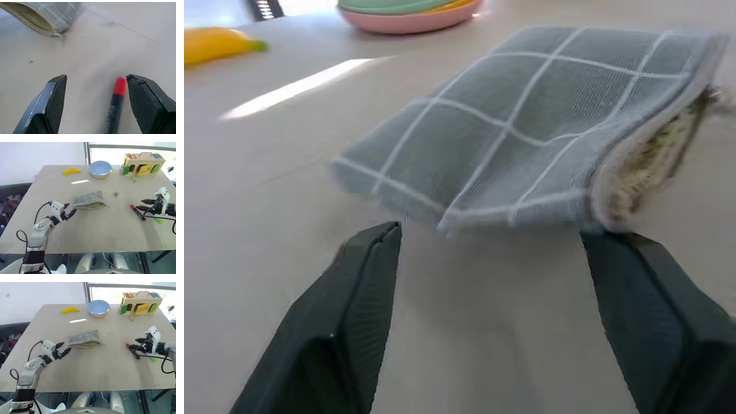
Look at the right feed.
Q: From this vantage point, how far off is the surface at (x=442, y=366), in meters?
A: 0.116 m.
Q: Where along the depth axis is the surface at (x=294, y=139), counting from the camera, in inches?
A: 9.6 in.
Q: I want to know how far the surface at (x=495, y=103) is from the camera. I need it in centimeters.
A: 14.1 cm.
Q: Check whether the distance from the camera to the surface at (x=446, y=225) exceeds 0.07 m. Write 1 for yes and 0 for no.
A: 1
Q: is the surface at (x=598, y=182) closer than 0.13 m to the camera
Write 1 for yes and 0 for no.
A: 1
